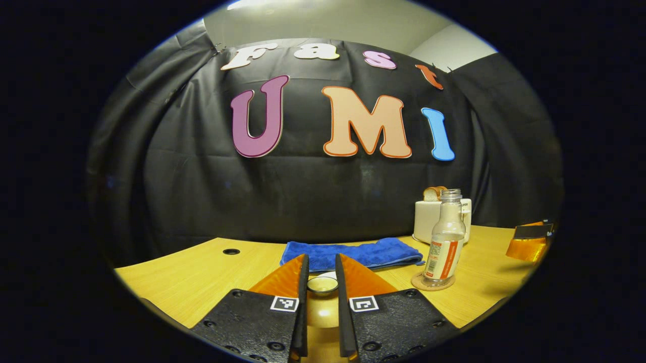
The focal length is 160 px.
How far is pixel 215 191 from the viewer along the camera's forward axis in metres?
0.49

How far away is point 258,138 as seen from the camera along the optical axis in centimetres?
47.3

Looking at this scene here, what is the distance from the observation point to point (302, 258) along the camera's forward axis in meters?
0.14

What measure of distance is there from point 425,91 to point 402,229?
78.1cm

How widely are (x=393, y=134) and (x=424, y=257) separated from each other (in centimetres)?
47.4

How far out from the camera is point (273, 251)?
1.434 ft

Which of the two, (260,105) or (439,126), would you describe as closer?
(260,105)

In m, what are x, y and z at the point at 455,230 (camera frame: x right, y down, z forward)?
(0.205, 0.080, 0.178)

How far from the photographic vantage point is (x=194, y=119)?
18.25 inches

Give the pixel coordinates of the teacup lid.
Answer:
[323, 285]

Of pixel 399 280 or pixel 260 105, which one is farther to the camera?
pixel 260 105

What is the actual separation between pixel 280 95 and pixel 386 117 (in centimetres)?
38.8

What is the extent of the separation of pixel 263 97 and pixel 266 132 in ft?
0.58

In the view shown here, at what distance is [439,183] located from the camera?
21.14 inches

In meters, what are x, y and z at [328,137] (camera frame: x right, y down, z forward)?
(0.018, -0.179, 0.514)

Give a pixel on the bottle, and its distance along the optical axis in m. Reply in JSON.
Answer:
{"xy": [444, 237], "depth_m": 0.185}

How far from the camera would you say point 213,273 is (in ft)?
0.77

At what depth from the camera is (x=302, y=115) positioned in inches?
20.16

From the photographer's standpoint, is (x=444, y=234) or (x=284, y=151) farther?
(x=284, y=151)
